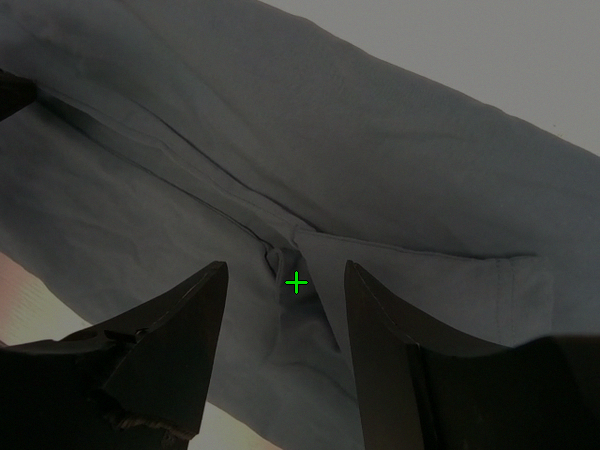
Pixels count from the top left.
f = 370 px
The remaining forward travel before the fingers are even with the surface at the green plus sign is 31 mm.
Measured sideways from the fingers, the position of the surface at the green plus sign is 4 mm to the right.
